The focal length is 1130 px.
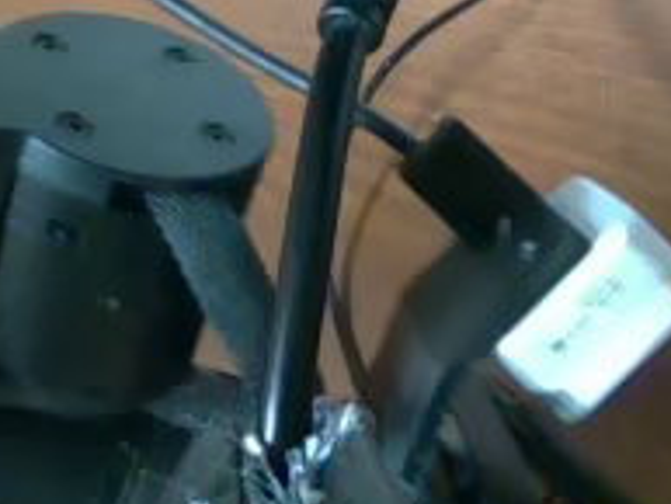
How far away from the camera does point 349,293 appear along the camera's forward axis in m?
0.47

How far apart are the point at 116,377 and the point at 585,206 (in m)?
0.10

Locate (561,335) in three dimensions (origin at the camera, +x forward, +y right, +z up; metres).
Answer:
(0.239, 0.046, -0.016)

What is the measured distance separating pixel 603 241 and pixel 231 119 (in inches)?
3.11

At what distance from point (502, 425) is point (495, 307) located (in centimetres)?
5.5

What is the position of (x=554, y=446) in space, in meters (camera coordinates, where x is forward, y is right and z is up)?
(0.297, 0.054, -0.048)

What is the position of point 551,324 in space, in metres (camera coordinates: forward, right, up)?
(0.237, 0.043, -0.014)

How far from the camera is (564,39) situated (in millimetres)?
477

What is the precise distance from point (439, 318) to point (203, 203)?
0.08m

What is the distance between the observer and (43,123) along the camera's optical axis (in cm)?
19.3

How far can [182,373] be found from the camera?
0.745 feet

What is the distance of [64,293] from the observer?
7.83 inches

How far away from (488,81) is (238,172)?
0.996 feet

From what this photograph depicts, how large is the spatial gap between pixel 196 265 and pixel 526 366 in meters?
0.08

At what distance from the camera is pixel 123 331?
0.21 metres

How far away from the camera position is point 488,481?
258 millimetres

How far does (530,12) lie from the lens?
19.55 inches

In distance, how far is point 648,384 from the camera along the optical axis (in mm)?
387
